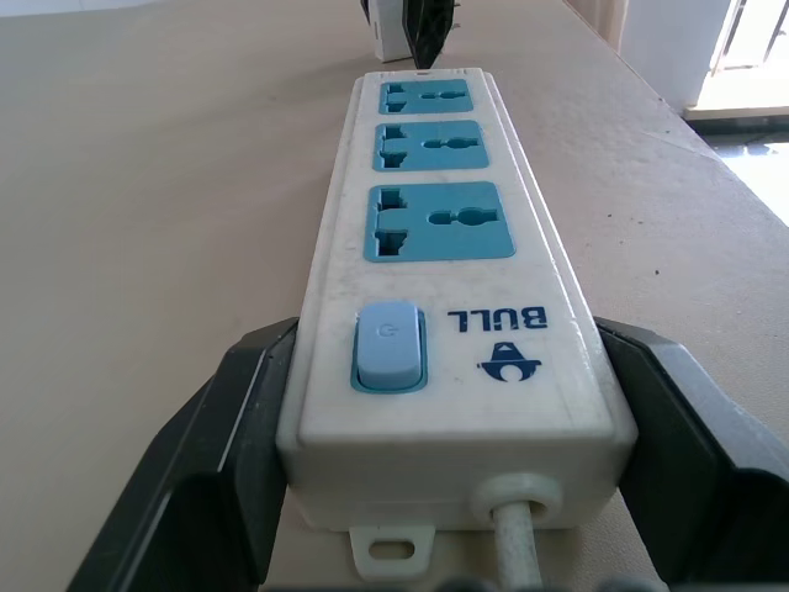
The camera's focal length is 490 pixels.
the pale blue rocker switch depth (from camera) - 8.3 centimetres
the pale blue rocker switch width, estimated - 1.2 centimetres
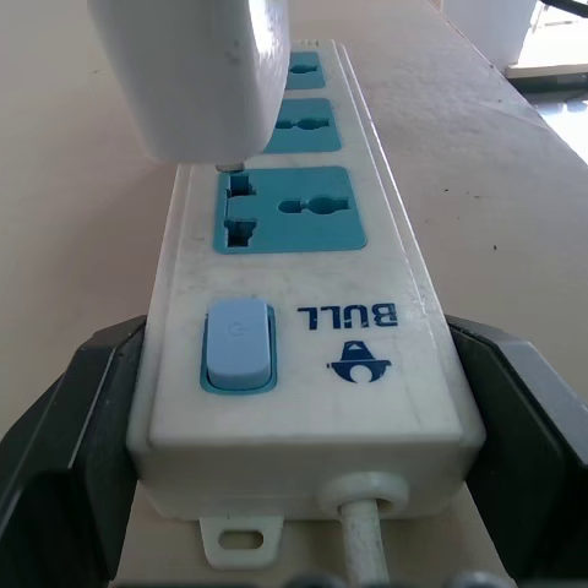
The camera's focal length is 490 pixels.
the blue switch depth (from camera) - 8.4 centimetres
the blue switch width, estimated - 1.1 centimetres
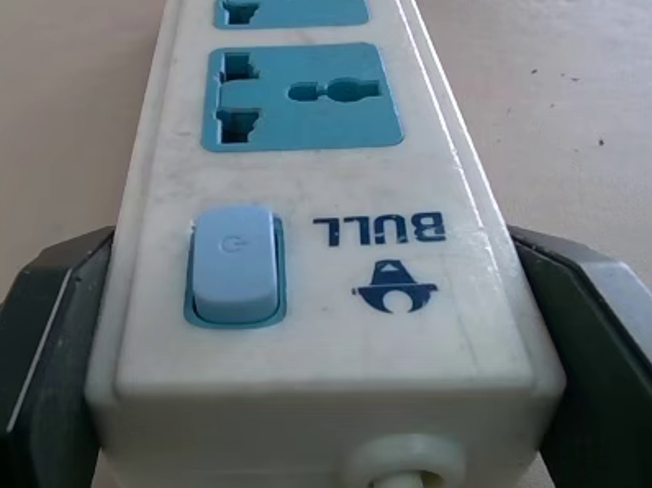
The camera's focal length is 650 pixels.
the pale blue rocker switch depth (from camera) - 8.3 centimetres
